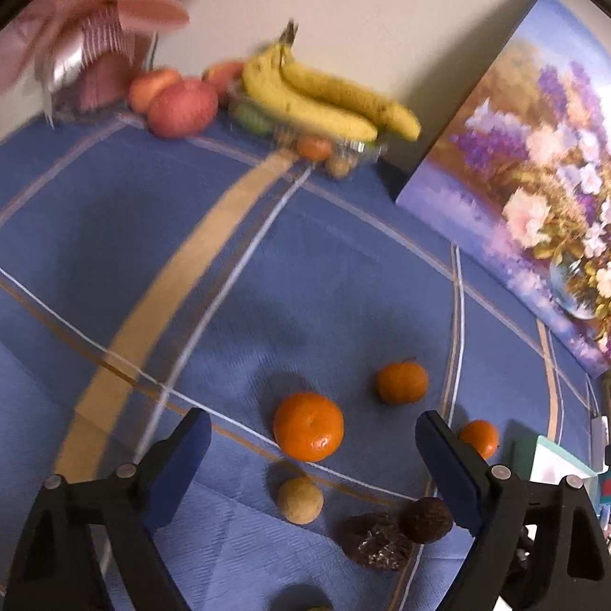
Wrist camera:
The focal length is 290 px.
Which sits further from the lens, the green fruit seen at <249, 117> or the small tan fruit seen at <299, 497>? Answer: the green fruit
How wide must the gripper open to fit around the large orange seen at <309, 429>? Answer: 37 mm
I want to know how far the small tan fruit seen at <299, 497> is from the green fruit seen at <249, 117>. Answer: 339 mm
